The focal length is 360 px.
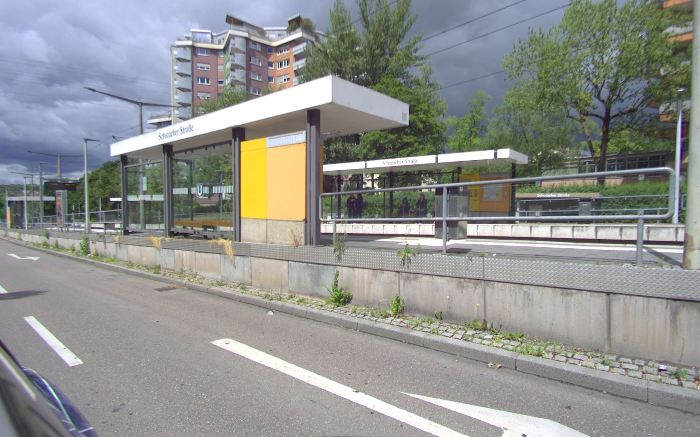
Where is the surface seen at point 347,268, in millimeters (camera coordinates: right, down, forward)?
(42, 780, 5678)

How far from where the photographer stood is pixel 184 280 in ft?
28.0

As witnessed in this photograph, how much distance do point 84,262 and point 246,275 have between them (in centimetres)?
977

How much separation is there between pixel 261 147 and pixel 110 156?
8.61m

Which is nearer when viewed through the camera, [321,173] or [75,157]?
[321,173]

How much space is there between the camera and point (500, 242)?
5.72 m

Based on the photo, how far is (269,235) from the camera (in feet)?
23.0

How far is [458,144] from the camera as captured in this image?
60260 millimetres

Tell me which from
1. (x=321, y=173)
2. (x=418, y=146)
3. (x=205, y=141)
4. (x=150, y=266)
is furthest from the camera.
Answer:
(x=418, y=146)

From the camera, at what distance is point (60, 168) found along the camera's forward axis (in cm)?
4612

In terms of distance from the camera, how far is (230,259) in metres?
7.80

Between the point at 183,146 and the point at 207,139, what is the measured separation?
1629mm

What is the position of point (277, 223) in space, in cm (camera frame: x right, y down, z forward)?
(-126, 12, 686)

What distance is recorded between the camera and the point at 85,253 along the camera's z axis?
49.9 ft

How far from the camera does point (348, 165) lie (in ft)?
57.2

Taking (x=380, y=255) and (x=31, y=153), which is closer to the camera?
(x=380, y=255)

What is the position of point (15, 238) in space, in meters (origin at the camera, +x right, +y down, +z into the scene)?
(-28.67, 1.82, 31.64)

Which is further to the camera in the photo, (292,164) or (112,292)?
(112,292)

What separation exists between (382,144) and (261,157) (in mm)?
29064

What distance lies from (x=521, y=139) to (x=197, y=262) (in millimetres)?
33373

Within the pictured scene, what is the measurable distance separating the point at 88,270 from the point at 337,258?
386 inches

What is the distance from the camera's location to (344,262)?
570 cm

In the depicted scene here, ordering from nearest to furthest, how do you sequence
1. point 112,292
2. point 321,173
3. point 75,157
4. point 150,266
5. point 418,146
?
1. point 321,173
2. point 112,292
3. point 150,266
4. point 418,146
5. point 75,157
